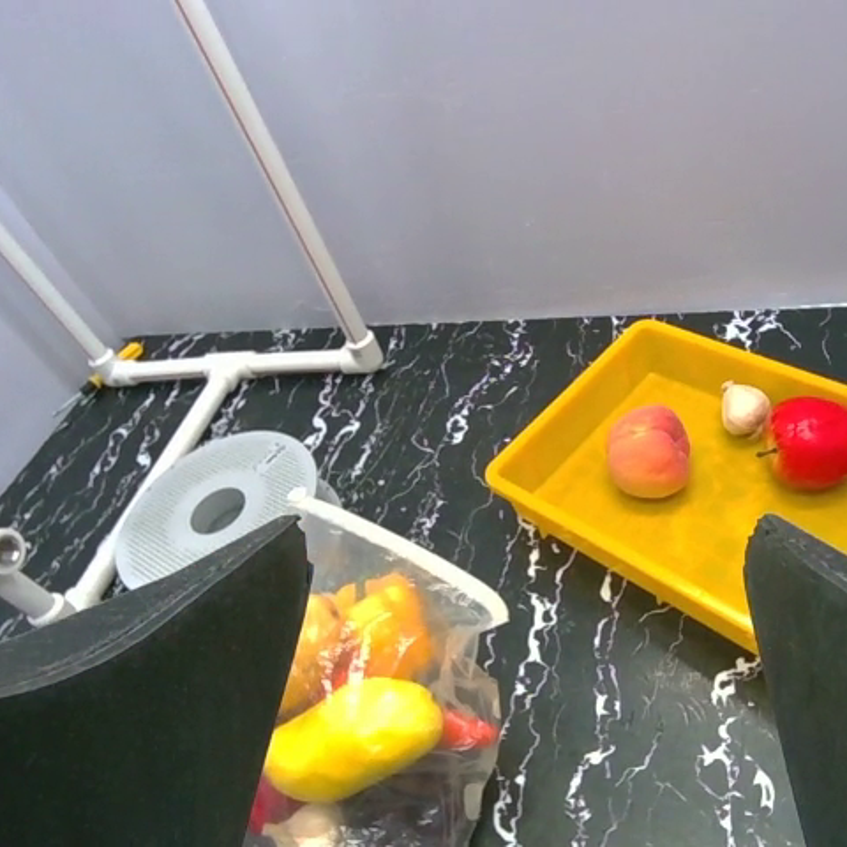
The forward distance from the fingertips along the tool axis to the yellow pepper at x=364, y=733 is 76 millimetres.
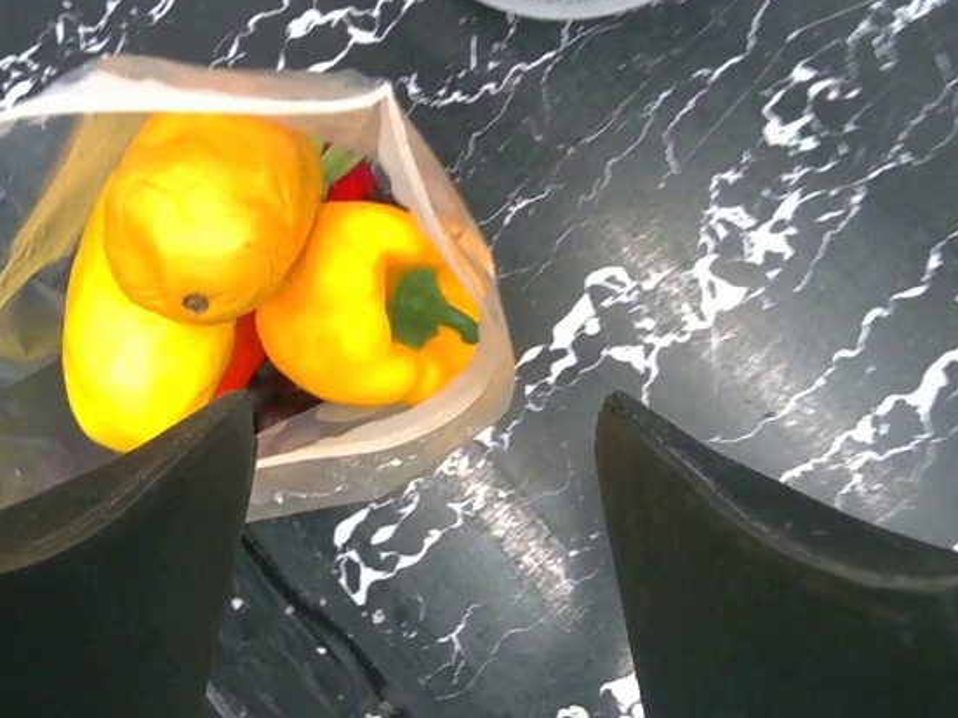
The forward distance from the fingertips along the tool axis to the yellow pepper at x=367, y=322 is 64 millimetres.
